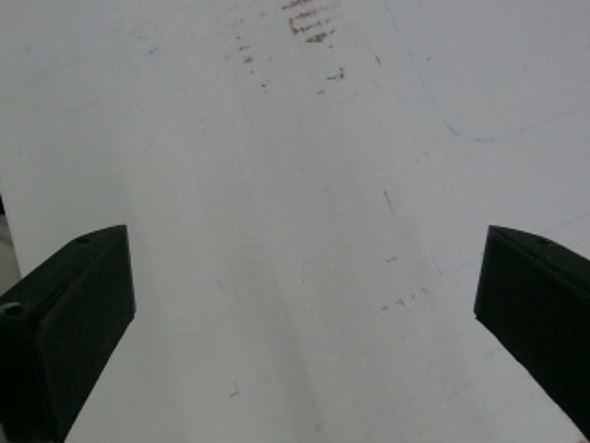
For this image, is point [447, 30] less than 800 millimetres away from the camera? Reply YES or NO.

YES.

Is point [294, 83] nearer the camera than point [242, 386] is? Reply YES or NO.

NO.

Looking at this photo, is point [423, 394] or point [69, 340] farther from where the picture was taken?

Point [423, 394].

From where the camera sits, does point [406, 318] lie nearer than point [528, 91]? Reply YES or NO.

YES.

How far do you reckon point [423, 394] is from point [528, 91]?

231 millimetres.

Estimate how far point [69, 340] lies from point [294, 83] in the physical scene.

252 millimetres.

